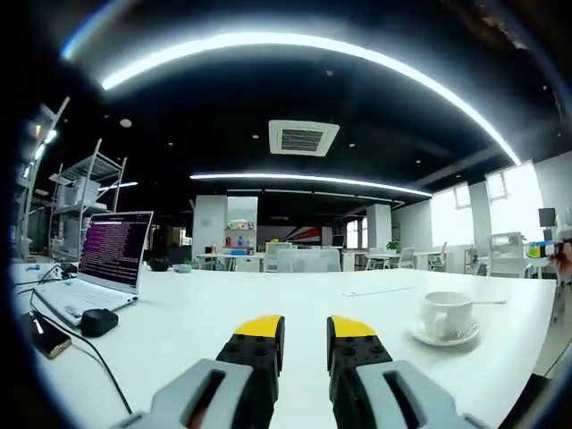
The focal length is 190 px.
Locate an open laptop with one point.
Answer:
[100,268]

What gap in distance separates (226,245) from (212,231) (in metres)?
1.508

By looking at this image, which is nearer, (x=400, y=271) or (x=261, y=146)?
(x=400, y=271)

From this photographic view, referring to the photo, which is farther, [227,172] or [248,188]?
[248,188]

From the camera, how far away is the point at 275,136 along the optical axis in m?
2.438

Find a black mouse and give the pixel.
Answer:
(93, 322)

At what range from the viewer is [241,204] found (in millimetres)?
4231

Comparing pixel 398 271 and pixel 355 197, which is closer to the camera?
pixel 398 271

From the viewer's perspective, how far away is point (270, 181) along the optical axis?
467.0 cm

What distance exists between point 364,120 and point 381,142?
0.685 m

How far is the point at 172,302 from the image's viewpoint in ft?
1.291

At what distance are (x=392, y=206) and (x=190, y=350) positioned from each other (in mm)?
7098

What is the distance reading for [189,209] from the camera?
4940 millimetres

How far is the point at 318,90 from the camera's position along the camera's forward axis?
5.656 ft

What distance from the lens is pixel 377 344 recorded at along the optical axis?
72mm

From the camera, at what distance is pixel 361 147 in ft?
9.531

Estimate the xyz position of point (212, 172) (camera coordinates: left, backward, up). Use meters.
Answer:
(1.980, -3.761, 1.327)

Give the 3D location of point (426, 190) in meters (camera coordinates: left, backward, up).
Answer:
(-3.841, -4.715, 1.254)

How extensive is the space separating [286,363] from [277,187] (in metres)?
5.050
